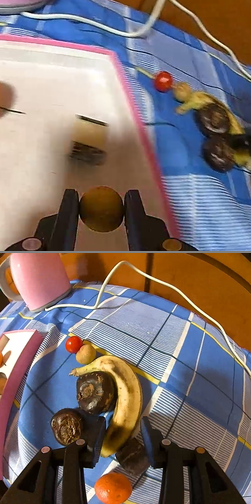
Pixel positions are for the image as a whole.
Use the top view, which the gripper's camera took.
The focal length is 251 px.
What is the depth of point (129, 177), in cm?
20.3
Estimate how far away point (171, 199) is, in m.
0.213
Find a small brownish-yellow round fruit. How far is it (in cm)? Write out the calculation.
Location: (101, 208)
Endpoints: (101, 185), (101, 233)
Span in the image = 233 - 185 = 48 px
Physical span: about 2.3 cm
Depth = focal length * physical span / span in the image = 251 * 2.3 / 48 = 12.0 cm
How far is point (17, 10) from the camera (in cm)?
29.0
